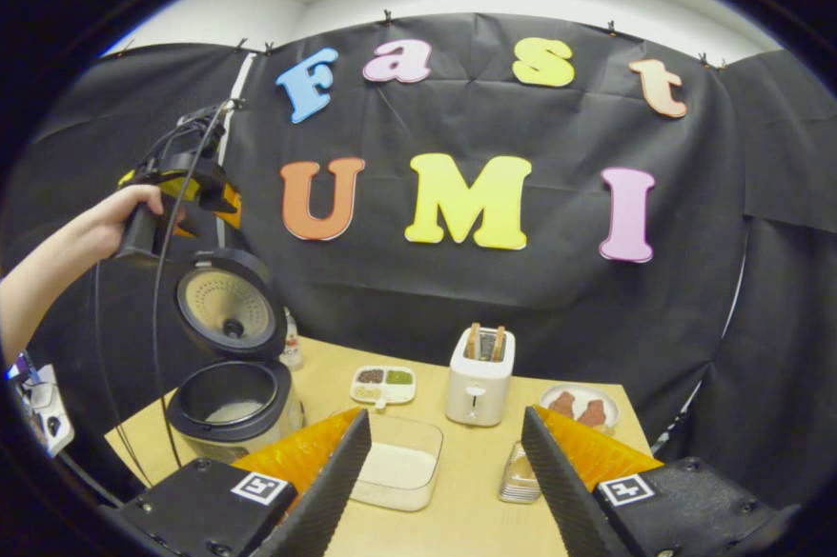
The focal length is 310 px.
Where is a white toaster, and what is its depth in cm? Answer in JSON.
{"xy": [479, 374], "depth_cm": 55.7}
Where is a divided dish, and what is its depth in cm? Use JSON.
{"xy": [383, 384], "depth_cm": 72.7}
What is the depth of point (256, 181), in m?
0.830
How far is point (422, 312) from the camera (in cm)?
92.9
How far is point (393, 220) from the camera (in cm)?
88.1
